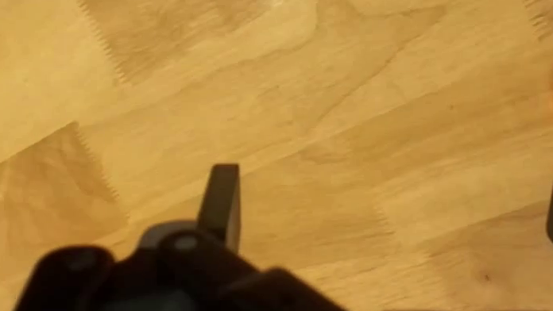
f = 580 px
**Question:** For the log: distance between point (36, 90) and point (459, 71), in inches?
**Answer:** 10.3 in

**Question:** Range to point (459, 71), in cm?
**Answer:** 29.2 cm

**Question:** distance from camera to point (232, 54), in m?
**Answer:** 0.326 m

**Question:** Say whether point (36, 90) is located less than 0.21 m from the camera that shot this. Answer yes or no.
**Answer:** No

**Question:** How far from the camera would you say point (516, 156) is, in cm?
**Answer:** 29.9 cm

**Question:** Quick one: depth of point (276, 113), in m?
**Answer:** 0.330 m

